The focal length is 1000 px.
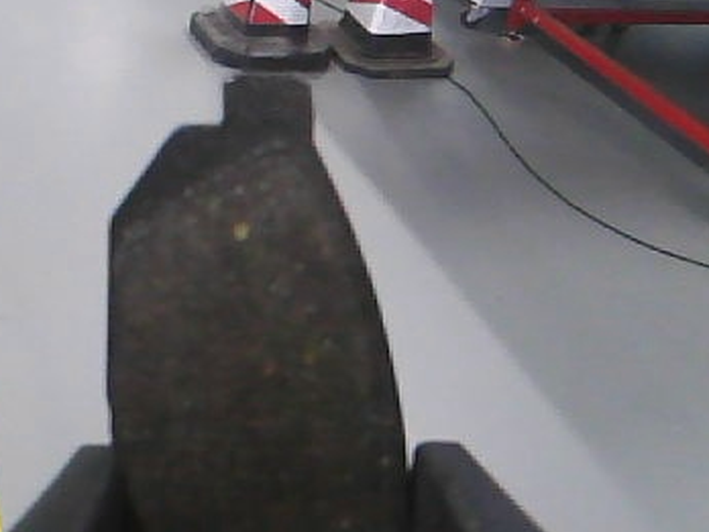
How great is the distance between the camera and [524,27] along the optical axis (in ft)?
11.19

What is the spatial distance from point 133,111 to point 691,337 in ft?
4.47

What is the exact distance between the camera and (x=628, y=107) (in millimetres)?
3071

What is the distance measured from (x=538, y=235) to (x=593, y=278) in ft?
0.58

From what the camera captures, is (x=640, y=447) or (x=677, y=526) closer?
(x=677, y=526)

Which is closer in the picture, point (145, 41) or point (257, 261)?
point (257, 261)

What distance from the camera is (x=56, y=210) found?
1.99 m

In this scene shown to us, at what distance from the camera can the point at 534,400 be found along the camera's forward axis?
183.4 centimetres

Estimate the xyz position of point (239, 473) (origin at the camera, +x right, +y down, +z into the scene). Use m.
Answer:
(-0.013, 0.024, 0.116)

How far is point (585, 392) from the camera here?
1888 mm

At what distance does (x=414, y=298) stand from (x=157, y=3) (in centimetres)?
152.2

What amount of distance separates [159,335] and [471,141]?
8.586 feet

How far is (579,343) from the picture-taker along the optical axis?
6.602ft

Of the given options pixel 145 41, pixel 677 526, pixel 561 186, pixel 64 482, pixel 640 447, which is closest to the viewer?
pixel 64 482

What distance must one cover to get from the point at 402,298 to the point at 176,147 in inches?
74.48

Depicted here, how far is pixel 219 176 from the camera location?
12.1 centimetres

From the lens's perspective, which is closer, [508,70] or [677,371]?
[677,371]

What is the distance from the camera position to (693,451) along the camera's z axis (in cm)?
180.8

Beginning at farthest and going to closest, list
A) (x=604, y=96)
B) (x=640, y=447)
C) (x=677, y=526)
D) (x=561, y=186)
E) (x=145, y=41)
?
(x=604, y=96) > (x=145, y=41) > (x=561, y=186) > (x=640, y=447) > (x=677, y=526)

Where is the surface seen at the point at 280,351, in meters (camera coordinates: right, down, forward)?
(-0.009, 0.010, 0.118)

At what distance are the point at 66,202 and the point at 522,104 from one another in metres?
1.46

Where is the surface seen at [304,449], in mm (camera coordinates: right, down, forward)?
(-6, 21, 117)

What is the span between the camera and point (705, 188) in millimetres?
2702
